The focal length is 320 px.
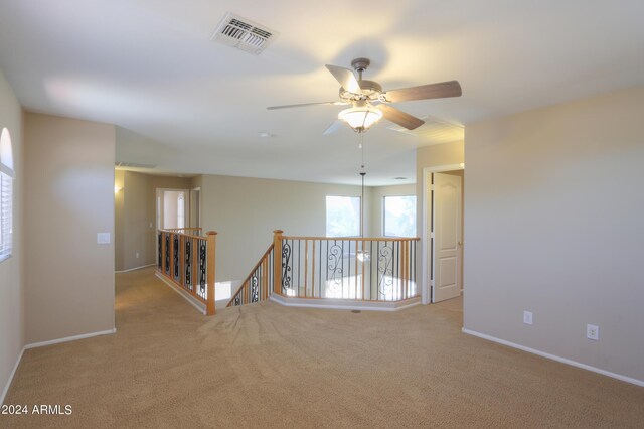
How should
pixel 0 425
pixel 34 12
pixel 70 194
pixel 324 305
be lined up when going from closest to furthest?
pixel 34 12 < pixel 0 425 < pixel 70 194 < pixel 324 305

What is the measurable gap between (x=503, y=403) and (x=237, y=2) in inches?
120

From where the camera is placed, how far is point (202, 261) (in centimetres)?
484

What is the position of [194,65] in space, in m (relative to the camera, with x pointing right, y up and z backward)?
(-0.88, 1.03, -2.24)

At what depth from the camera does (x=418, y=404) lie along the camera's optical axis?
232 cm

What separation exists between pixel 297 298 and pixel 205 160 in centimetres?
308

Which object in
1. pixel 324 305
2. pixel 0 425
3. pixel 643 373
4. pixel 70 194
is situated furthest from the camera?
pixel 324 305

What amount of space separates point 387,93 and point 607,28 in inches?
48.1

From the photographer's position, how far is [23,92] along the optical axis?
8.80 ft

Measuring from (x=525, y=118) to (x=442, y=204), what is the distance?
6.65 feet

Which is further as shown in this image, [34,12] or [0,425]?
[0,425]

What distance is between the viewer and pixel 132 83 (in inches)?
99.0

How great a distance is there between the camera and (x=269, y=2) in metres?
1.58

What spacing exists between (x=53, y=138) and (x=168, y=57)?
2126 mm

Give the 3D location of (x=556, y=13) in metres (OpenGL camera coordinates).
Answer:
(1.21, 1.04, -1.67)

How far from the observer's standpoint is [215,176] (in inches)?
312

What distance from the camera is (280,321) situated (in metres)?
4.06

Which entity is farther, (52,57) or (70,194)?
(70,194)

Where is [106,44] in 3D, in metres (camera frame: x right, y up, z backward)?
(-1.30, 1.02, -1.95)

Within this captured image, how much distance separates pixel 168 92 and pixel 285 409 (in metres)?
2.62

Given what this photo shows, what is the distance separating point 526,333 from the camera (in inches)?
128

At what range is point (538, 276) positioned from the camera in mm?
3166

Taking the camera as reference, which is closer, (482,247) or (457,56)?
(457,56)
